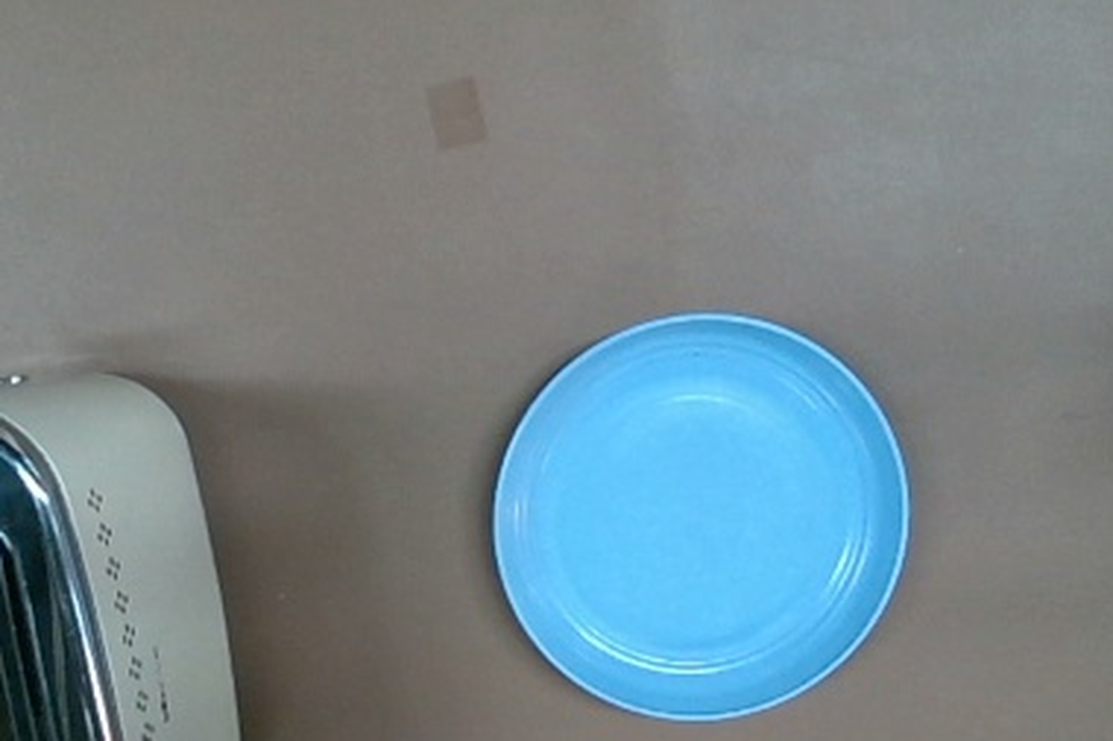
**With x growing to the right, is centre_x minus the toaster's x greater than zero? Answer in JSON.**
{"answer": "yes"}

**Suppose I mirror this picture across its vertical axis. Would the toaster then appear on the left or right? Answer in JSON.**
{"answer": "right"}

